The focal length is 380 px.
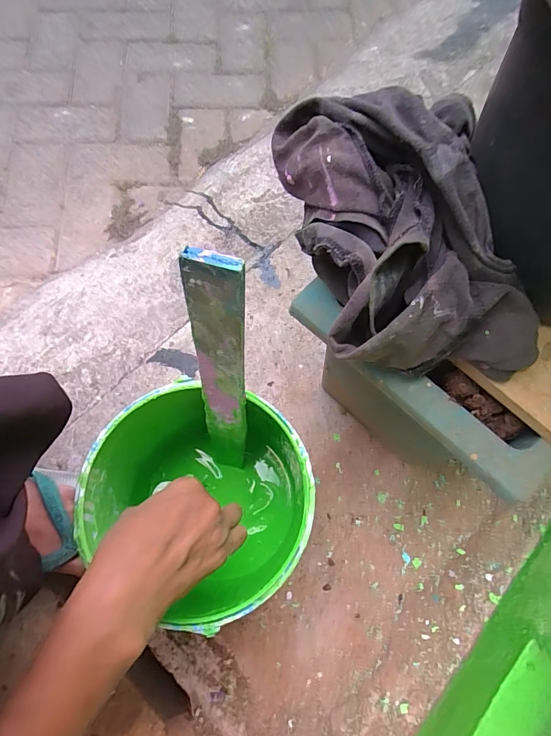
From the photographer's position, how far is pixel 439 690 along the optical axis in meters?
0.400

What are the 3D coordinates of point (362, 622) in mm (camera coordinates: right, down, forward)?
(101, 296, 430)

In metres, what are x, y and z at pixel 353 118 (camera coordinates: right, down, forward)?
(0.050, -0.161, 0.254)

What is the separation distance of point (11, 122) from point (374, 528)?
1.074 meters

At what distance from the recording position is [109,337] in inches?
22.83

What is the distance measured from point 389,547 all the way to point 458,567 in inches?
3.31

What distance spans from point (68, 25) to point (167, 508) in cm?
121.2

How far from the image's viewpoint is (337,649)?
1.377ft

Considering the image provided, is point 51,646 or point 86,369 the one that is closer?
point 51,646

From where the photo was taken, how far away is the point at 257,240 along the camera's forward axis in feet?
2.098

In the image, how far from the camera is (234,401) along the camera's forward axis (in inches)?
12.31

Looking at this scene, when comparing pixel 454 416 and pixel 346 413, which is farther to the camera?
pixel 346 413

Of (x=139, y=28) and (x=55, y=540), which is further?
(x=139, y=28)

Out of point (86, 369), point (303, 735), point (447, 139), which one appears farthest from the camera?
point (86, 369)

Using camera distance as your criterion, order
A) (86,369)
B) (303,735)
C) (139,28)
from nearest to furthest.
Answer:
(303,735)
(86,369)
(139,28)

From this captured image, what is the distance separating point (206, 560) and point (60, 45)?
1.203 m

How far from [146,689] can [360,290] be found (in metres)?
0.475

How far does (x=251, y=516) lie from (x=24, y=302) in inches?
21.51

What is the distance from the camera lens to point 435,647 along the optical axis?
0.417 meters

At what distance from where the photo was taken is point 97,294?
63.3 centimetres

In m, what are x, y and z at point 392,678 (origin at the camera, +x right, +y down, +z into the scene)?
(0.130, 0.343, 0.406)

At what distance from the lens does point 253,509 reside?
17.67 inches

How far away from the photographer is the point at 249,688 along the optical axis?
405 mm
